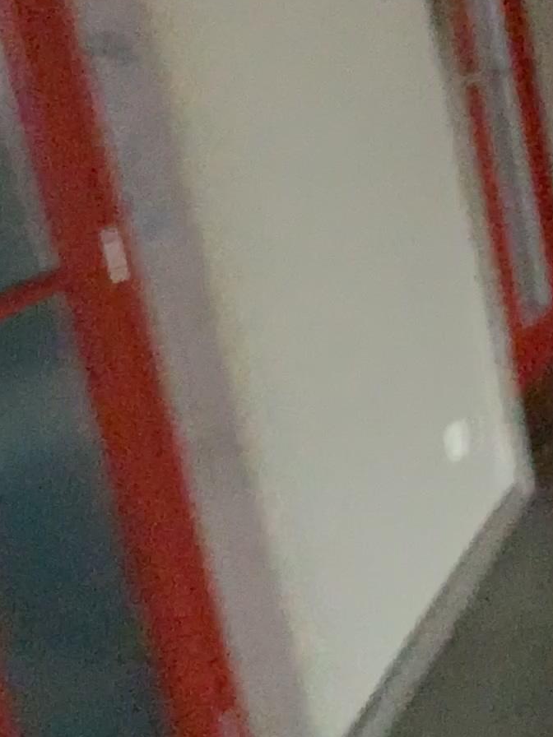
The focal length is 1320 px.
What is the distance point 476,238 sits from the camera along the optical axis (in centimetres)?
358

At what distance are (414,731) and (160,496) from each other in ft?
2.75

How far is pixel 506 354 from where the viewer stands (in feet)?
13.5

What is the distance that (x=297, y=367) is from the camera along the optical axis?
258 centimetres

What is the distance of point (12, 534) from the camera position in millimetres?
1926

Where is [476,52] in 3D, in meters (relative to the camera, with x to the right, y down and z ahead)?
(0.70, -1.11, 4.58)

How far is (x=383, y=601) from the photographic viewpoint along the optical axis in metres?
2.85

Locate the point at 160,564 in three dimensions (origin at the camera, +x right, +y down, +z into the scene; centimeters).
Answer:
(-19, 32, 220)

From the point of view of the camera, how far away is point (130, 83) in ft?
6.88

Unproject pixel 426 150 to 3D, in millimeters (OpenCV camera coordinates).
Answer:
(377, -545, 3288)

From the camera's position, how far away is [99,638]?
2076mm

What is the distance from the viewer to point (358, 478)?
2790 millimetres

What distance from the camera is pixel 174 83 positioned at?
2.22m
